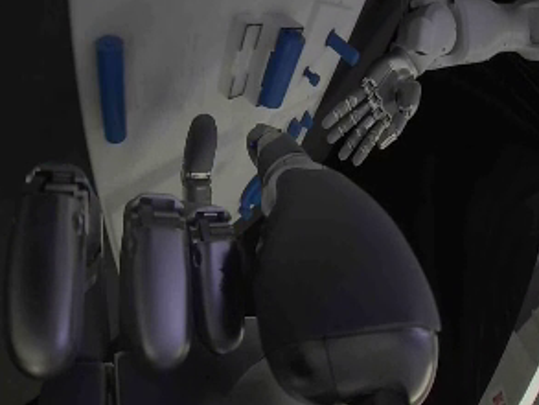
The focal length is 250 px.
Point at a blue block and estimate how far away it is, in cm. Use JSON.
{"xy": [280, 67], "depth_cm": 19.1}
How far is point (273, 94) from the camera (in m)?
0.209
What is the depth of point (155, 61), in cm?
13.5
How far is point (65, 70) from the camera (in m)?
0.102
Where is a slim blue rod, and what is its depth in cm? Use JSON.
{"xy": [113, 87], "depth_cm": 10.9}
